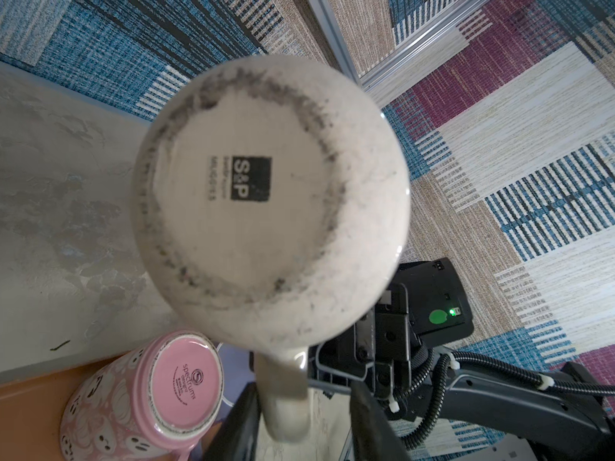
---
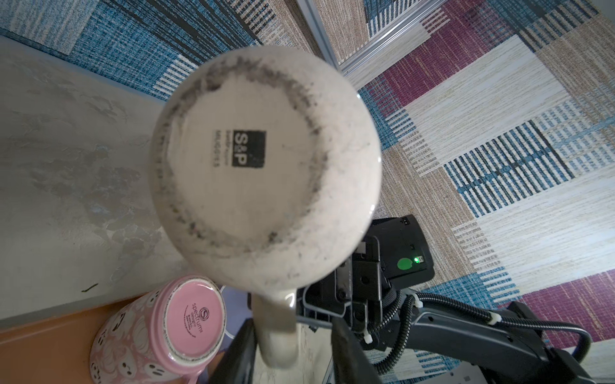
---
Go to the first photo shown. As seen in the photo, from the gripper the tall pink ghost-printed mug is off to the left.
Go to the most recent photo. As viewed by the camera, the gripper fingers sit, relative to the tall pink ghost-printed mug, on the right.
